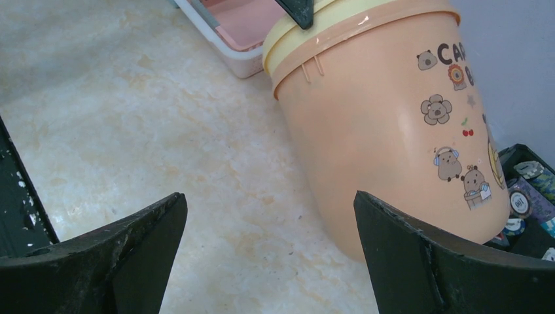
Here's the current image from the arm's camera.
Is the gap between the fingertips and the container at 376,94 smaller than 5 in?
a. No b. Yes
a
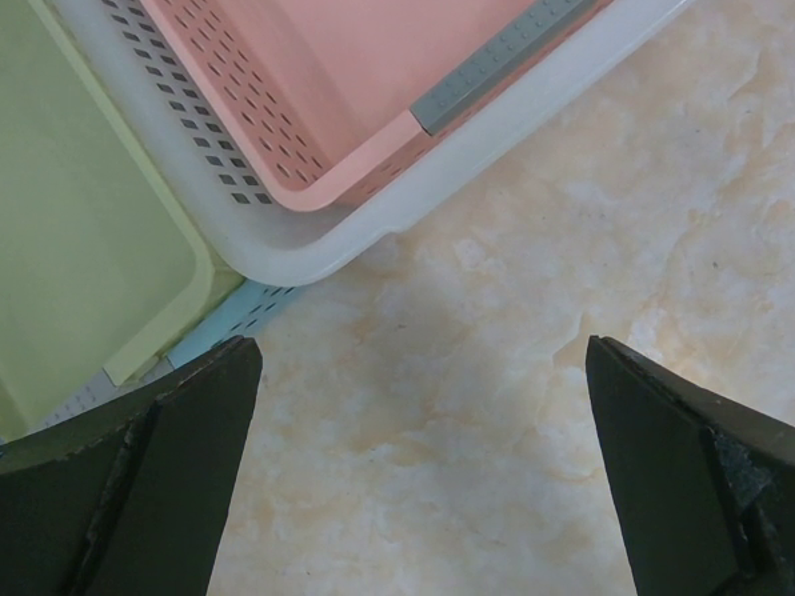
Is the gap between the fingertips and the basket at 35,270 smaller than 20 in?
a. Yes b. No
a
